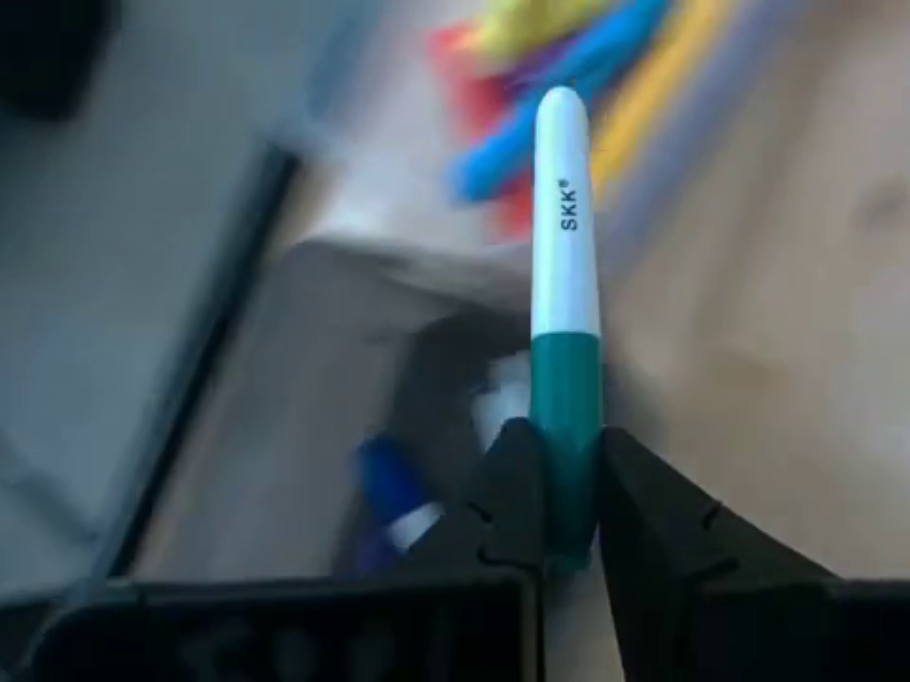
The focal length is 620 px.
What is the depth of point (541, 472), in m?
0.085
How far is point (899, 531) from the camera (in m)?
0.193
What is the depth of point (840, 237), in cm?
21.7
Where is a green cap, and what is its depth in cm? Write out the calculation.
Location: (567, 398)
Edge pixels: (565, 334), (565, 567)
Span in the image = 567 - 334 = 233 px
Real span: about 3.7 cm
Depth = focal length * real span / span in the image = 620 * 3.7 / 233 = 9.8 cm
